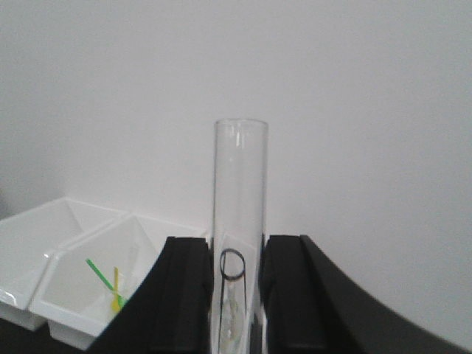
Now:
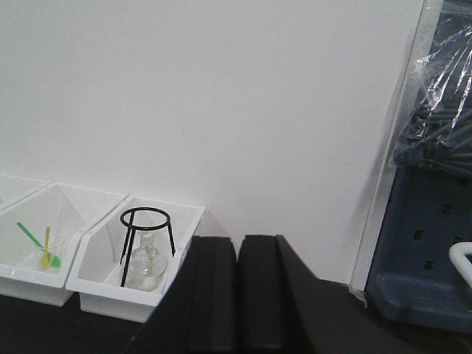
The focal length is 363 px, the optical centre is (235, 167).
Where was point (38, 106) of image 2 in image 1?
[118, 132]
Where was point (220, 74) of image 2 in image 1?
[318, 85]
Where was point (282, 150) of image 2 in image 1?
[402, 180]
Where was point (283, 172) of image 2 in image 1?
[404, 210]
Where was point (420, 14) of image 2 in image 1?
out of view
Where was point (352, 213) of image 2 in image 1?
out of view
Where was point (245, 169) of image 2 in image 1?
[349, 205]
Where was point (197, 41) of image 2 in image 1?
[289, 48]
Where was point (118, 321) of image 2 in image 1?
out of view
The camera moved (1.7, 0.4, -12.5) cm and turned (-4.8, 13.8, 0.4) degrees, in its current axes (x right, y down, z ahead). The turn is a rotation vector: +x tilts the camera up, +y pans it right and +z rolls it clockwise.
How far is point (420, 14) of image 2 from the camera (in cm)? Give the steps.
Same point in image 1: out of view, so can't triangulate
Depth ~ 60.9 cm
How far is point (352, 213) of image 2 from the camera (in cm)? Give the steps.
Same point in image 1: out of view, so can't triangulate
Depth ~ 70.4 cm
